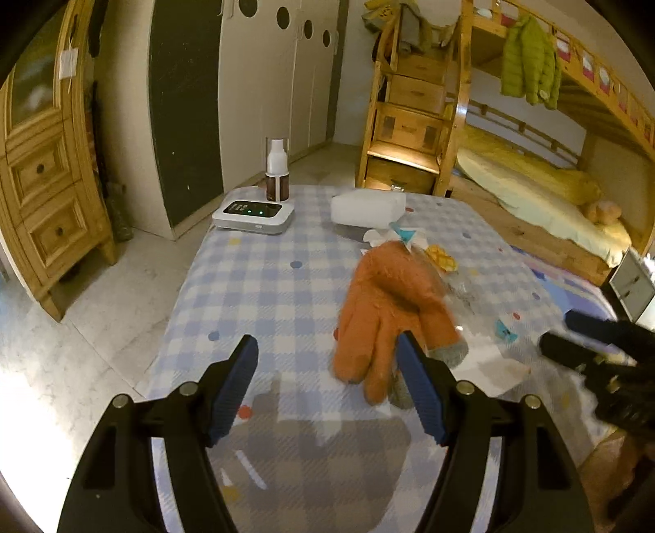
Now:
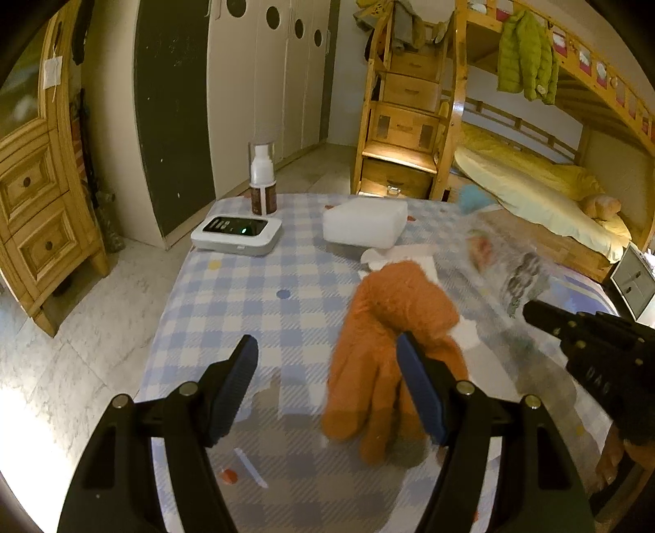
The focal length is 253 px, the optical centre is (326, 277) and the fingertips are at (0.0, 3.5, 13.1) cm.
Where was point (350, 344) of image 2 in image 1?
[354, 304]
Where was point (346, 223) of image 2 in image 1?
[351, 208]
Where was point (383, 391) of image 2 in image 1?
[386, 340]
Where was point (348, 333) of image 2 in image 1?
[352, 295]
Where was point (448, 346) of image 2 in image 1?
[438, 307]
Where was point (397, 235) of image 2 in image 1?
[395, 219]
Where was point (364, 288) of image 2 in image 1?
[365, 260]
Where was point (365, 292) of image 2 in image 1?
[367, 264]
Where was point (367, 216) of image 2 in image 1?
[369, 202]
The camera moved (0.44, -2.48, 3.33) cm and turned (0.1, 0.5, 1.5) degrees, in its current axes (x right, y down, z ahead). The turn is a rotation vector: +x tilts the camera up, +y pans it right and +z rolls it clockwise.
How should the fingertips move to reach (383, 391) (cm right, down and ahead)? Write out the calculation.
Same point in image 1: (386, 340)
Lens distortion: too large to triangulate
Estimated depth ≈ 13.1 cm
Right of the camera ≈ 3.3 cm
Down from the camera ≈ 6.5 cm
Offset = (right, down, depth) − fingertips = (3.3, 6.5, 13.1) − (0.0, 3.5, 13.1) = (3.3, 3.0, 0.0) cm
If I closed now, would that point be between the fingertips? no
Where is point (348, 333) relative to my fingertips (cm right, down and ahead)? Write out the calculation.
Same point in image 1: (352, 295)
Lens distortion: small
Corrected for the turn = (352, 295) rotated by (-0.1, -0.5, -1.5) degrees = (350, 295)
Disparity in y = 295 − 333 = -38 px
Pixels from centre = 295 − 277 = 18 px
Depth = (focal length × move down − pixels from centre × move ahead) / disparity = (253 × (-2.48) − 18 × 3.33) / (-38) = (-627.44 − 59.94) / (-38) = -687.38 / (-38) = 18.1 cm
Right of the camera = (x − centre x) × depth / focal length = (348 − 326) × 18.1 / 253 = 1.6 cm
Down from the camera = (y − centre y) × depth / focal length = (333 − 277) × 18.1 / 253 = 4.0 cm
Offset = (right, down, depth) − fingertips = (1.6, 4.0, 18.1) − (0.0, 3.5, 13.1) = (1.6, 0.5, 5.0) cm
If I closed now, would that point be between the fingertips? no
